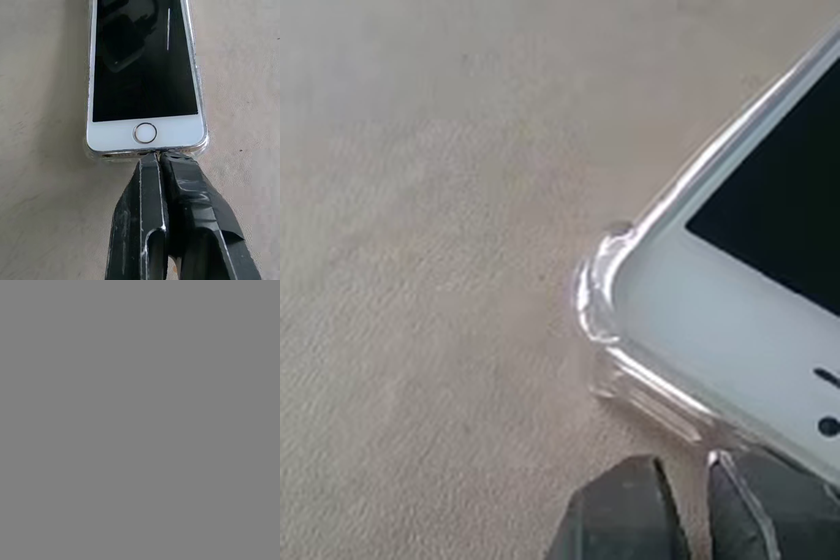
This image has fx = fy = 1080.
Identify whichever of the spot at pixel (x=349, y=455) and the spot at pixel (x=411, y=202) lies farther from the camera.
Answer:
the spot at pixel (x=411, y=202)
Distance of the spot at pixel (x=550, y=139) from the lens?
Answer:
0.141 m
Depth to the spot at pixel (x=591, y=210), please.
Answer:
0.136 m
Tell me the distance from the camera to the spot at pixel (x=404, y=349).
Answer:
0.122 m
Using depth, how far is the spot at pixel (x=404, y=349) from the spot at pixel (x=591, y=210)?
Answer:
0.030 m
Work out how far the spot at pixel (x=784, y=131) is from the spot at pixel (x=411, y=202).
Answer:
0.047 m
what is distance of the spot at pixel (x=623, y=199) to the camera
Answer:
0.136 m
